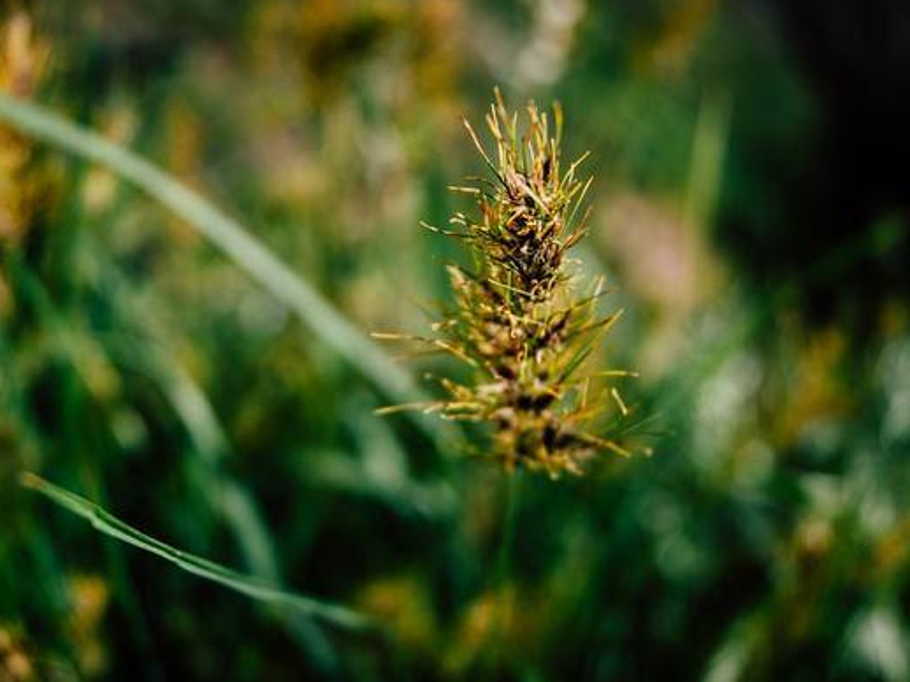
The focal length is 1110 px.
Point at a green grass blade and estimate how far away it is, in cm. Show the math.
Location: (192, 559)
Opposite edges: (23, 482), (364, 626)
Size in pixels = √((364 - 23)² + (626 - 482)²) = 370 px
True size ≈ 5.1 cm
Depth = focal length × true size / size in pixels = 1110 × 5.1 / 370 = 15.3 cm
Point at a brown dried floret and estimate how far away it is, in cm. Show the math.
Location: (527, 310)
Opposite edges: (499, 95), (541, 468)
Size in pixels = √((541 - 499)² + (468 - 95)²) = 375 px
True size ≈ 4.7 cm
Depth = focal length × true size / size in pixels = 1110 × 4.7 / 375 = 13.9 cm
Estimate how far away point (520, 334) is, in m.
0.134
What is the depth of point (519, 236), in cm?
12.8
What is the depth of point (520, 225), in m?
0.129
